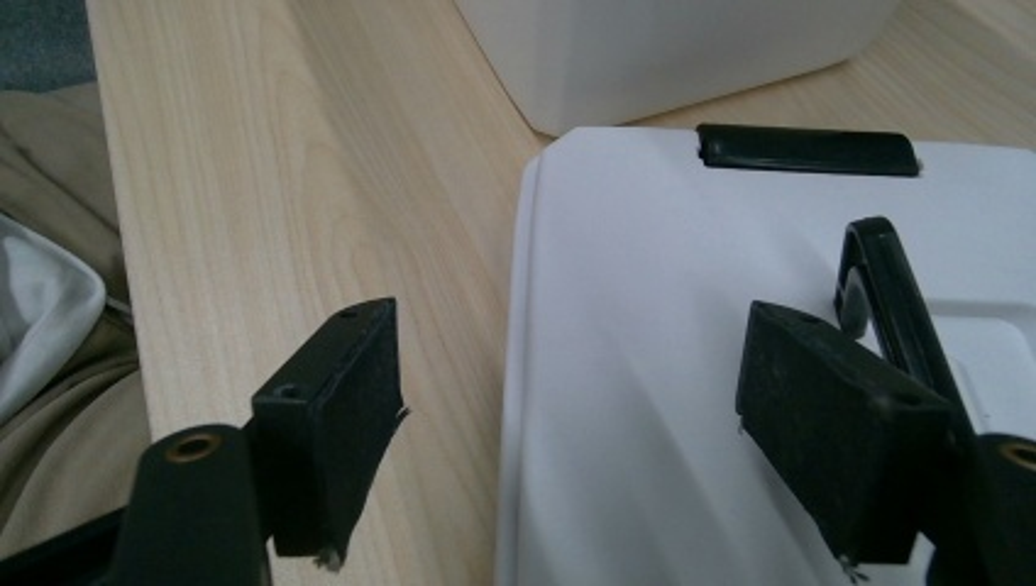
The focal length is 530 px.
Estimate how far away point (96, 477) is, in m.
0.215
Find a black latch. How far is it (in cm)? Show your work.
Pixel: (807, 150)
Endpoints: (699, 145), (913, 156)
Apparent size = sqrt((913 - 699)**2 + (156 - 145)**2) = 214 px
Real size ~ 6.8 cm
Distance from the camera = focal length * real size / apparent size = 530 * 6.8 / 214 = 16.8 cm
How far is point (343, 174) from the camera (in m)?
0.193
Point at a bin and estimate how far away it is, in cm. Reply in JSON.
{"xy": [682, 47], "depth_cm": 17.6}
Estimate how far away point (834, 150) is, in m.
0.165
